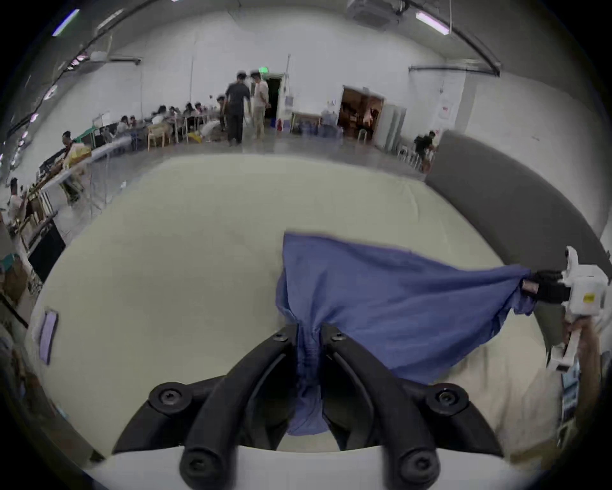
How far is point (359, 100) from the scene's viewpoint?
5.290 metres

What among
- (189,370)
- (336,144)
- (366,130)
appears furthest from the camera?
(366,130)

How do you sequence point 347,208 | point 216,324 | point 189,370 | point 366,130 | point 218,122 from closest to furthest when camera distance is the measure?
point 189,370 → point 216,324 → point 347,208 → point 218,122 → point 366,130

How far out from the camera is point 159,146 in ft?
11.028

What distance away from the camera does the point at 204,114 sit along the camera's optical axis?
10.503 feet

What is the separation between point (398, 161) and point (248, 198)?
211.02 inches

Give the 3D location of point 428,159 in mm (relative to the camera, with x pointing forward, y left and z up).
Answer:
(4199, -3634, 2565)

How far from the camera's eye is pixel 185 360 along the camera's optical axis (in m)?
0.219

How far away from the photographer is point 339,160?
3299 millimetres

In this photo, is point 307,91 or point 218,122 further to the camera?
point 307,91

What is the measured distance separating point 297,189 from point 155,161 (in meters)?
3.622

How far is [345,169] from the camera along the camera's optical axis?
105.2 cm

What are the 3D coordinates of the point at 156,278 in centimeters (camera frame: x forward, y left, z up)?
(32.0, 34.2, -7.6)

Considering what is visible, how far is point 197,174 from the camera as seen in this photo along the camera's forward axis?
2.525 ft

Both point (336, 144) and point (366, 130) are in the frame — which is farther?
point (366, 130)

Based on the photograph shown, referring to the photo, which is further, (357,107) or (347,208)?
(357,107)

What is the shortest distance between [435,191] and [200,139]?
469.8 centimetres

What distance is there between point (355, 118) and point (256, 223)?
769.8 centimetres

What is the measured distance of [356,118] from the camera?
5.955m

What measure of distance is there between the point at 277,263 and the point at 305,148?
391.2cm

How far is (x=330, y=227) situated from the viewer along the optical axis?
545 mm

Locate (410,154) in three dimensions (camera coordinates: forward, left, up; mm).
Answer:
(4581, -3226, 2840)

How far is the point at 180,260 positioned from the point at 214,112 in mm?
4856
